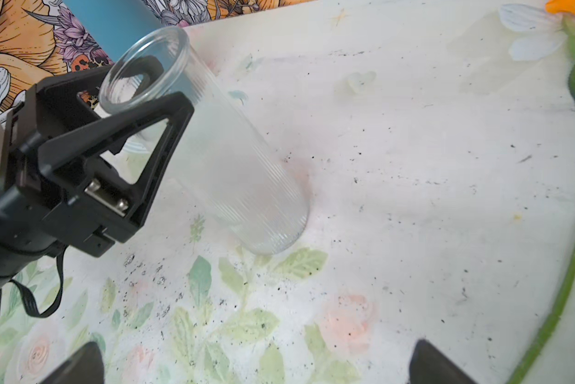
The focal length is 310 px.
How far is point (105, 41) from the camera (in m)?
0.418
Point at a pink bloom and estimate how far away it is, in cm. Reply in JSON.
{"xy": [348, 320], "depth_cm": 25.4}
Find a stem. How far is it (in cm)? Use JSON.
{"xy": [551, 321], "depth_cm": 19.8}
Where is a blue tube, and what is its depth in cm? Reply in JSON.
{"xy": [112, 12], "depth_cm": 39.4}
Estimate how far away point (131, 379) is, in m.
0.317
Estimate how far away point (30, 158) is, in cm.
17.1
